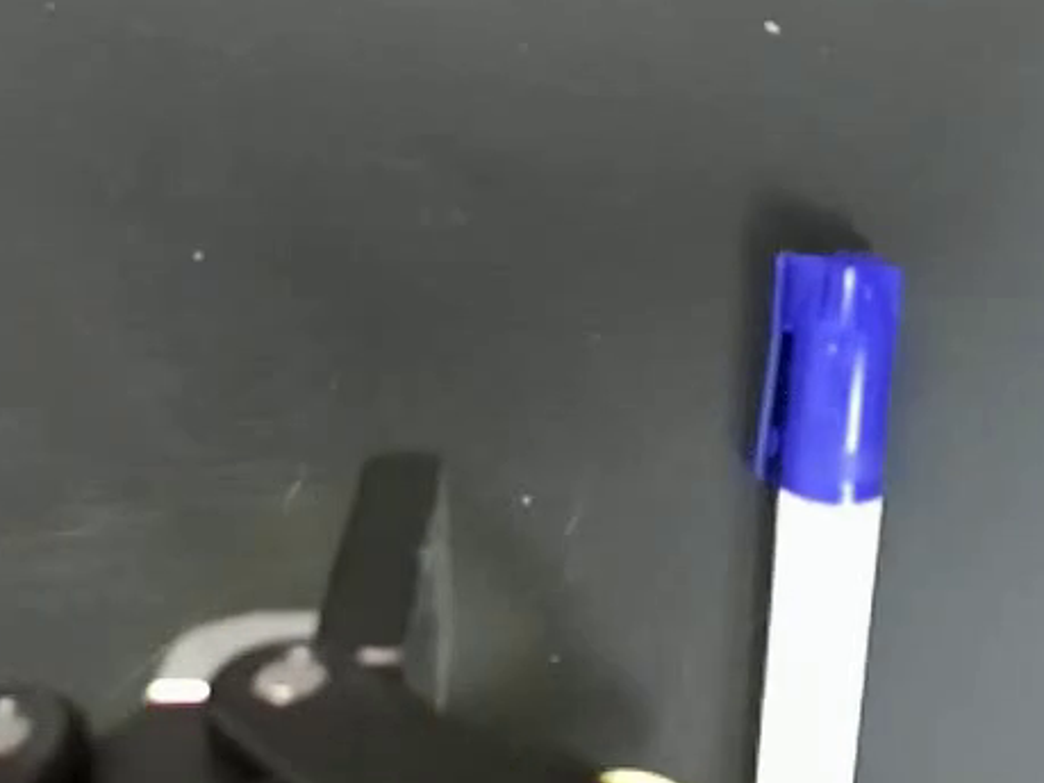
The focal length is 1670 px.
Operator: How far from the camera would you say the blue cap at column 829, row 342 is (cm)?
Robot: Around 25.3 centimeters.
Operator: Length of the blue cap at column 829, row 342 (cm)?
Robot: I make the blue cap at column 829, row 342 about 3.9 centimeters.
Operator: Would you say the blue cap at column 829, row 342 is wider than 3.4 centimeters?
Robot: no
